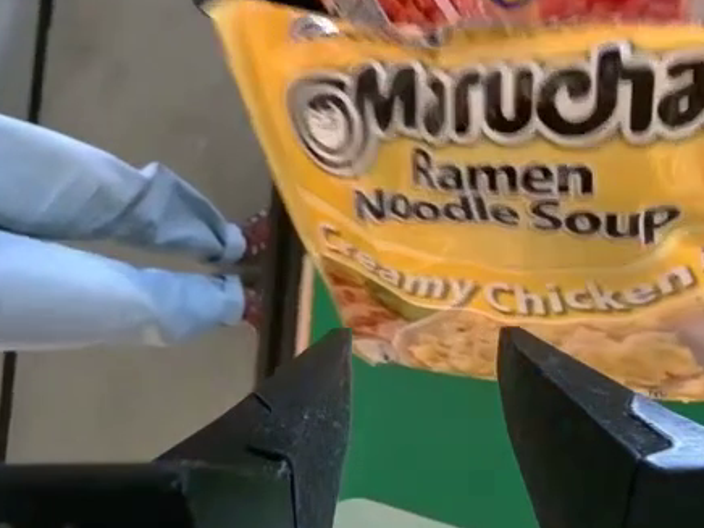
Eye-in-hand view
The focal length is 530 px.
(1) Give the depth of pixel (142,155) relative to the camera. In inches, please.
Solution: around 58.8 in
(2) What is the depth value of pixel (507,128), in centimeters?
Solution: around 10.3 cm
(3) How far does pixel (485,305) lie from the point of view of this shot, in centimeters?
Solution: around 13.8 cm
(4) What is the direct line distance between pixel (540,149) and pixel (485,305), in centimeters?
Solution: around 5.0 cm
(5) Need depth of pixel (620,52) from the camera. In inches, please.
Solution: around 3.5 in
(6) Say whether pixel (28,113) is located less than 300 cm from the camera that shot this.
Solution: yes
